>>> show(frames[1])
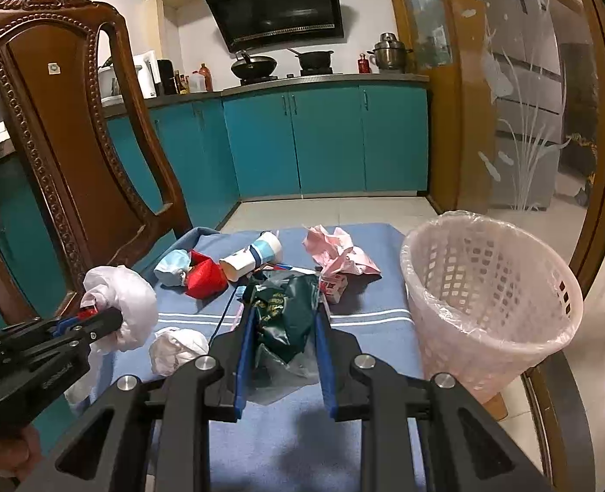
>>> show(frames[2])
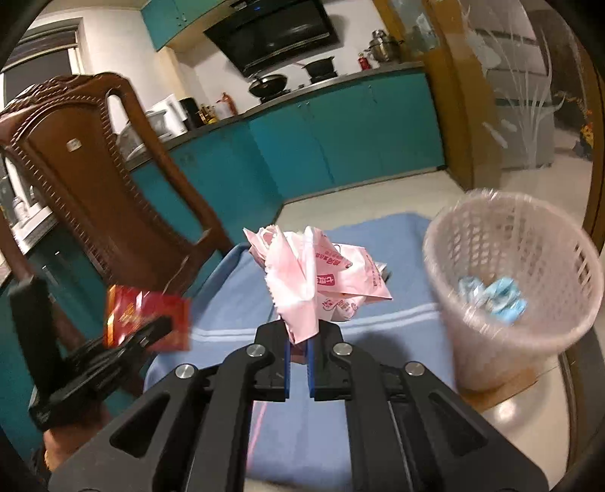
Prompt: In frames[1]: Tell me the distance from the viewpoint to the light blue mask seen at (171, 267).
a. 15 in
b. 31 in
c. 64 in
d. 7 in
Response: a.

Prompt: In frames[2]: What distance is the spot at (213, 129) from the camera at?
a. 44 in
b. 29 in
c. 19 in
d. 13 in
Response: a.

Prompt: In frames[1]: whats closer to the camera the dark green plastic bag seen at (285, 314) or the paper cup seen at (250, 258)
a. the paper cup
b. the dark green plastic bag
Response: b.

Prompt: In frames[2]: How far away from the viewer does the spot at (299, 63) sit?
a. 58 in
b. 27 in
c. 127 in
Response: a.

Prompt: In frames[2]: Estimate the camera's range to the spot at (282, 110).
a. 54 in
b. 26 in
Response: a.

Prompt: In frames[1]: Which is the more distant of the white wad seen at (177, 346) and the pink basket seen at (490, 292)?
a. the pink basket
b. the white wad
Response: a.

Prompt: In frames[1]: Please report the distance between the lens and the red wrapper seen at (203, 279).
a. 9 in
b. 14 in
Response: b.

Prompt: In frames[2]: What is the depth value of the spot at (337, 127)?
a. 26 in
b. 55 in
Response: b.

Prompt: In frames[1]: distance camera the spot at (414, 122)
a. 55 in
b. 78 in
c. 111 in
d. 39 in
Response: a.

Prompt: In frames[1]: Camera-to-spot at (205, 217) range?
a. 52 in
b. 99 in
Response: a.

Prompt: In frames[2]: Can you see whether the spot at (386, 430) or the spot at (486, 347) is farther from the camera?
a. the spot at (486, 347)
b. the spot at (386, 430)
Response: a.

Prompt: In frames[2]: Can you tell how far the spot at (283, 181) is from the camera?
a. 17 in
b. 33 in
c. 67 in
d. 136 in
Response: c.

